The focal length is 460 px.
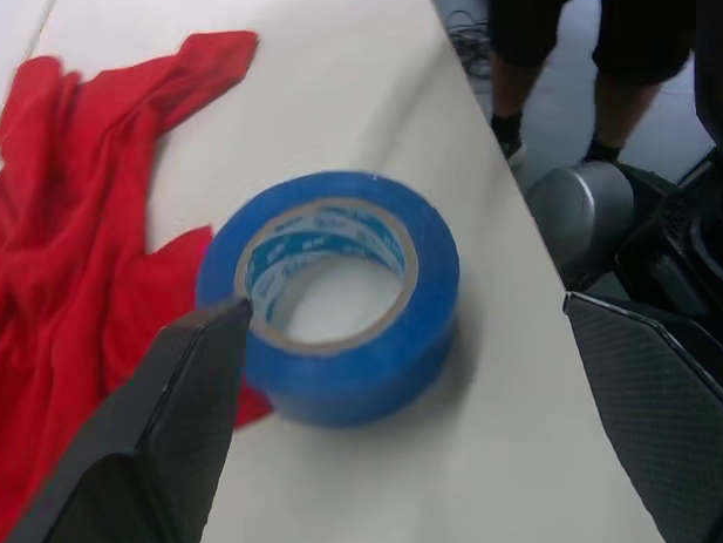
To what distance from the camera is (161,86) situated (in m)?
0.364

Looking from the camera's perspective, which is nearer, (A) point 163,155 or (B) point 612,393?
(B) point 612,393

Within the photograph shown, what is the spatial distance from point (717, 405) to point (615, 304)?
0.028 metres

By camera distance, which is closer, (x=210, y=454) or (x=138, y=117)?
(x=210, y=454)

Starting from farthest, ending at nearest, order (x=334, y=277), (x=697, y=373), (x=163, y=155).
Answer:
(x=163, y=155) → (x=334, y=277) → (x=697, y=373)

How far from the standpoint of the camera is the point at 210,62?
0.376 metres

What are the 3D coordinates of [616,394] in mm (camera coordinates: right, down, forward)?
(45, 22, 82)

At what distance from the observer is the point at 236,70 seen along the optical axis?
364 millimetres

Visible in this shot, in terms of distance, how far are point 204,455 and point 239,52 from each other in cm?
38.1

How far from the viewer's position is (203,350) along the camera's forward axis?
7.3 cm

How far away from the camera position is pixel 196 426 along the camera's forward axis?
6.8 centimetres

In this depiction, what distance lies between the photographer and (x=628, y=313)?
0.080 meters

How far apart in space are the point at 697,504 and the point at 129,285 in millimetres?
262

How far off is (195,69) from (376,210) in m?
0.255

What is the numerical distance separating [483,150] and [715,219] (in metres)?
0.164

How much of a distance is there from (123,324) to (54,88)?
26.0 centimetres

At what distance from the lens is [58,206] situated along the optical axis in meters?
0.307

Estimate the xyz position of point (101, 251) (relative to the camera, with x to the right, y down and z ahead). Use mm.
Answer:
(-154, -12, 271)

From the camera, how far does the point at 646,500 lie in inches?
2.88

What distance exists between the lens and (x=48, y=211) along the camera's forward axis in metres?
0.306

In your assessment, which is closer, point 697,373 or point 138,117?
point 697,373

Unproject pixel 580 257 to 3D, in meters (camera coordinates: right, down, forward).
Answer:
(0.196, -0.013, 0.413)

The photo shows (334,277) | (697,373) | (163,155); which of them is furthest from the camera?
(163,155)
